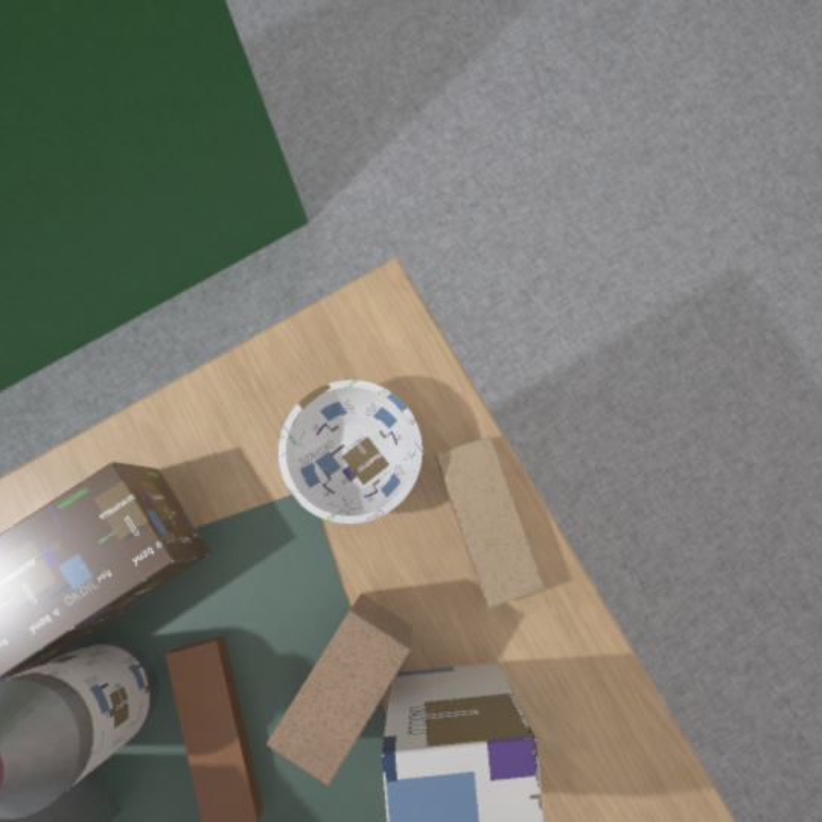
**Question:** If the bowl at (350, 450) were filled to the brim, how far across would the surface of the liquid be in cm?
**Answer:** roughly 8 centimeters

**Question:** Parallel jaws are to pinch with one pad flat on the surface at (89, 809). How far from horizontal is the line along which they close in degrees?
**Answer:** roughly 0 deg

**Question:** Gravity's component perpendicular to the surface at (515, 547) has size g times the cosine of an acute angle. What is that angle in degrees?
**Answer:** roughly 0 deg

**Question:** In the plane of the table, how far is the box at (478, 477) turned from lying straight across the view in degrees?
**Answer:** roughly 71 deg

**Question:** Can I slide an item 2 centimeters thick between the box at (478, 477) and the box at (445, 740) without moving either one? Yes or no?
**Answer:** yes

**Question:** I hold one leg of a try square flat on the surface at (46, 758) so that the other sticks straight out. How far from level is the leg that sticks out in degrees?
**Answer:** roughly 31 deg

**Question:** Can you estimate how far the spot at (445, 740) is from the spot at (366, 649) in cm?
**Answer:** roughly 8 centimeters

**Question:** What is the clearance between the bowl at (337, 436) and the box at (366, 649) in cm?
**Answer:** roughly 5 centimeters

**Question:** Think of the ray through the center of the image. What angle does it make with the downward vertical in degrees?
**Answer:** roughly 8 deg

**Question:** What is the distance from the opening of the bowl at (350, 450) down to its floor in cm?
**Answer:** roughly 4 centimeters

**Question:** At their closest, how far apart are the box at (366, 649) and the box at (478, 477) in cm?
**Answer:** roughly 5 centimeters

